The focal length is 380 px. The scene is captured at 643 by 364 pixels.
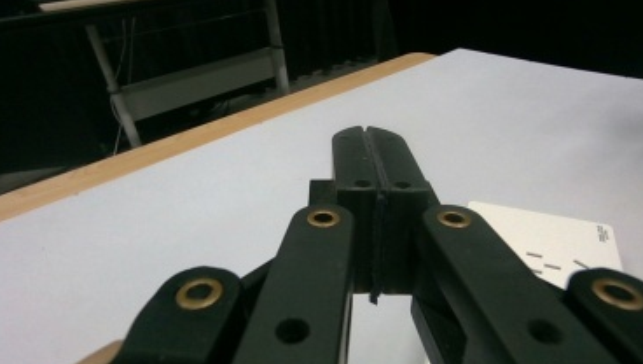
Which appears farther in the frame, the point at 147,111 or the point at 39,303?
the point at 147,111

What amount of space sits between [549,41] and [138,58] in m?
1.807

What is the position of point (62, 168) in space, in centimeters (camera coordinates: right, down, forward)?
(-120.5, -6.2, 180.4)

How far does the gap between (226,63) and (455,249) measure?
6.471ft

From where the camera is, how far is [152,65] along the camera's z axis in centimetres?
196.3

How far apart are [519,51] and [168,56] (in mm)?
1682

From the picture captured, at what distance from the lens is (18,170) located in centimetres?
175.3

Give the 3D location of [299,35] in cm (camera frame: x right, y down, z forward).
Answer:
(-13.6, -92.2, 238.9)

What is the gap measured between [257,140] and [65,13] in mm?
915

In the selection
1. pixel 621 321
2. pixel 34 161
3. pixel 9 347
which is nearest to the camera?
pixel 621 321

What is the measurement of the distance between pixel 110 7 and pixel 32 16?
0.182 metres

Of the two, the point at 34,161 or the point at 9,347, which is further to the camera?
the point at 34,161

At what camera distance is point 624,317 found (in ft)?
0.174

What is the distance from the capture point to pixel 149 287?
10.13 inches

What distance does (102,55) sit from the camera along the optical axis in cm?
151.3

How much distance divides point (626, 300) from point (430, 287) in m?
0.033

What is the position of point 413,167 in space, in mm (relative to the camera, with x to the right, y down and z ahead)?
(23, -4, 96)

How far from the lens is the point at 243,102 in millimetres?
2305

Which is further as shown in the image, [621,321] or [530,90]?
[530,90]

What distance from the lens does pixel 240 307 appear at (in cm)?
6.1

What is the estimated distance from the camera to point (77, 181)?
0.419 meters

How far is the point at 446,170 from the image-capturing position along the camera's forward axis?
33.8cm

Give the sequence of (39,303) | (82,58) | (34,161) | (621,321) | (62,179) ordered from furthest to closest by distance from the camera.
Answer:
1. (34,161)
2. (82,58)
3. (62,179)
4. (39,303)
5. (621,321)
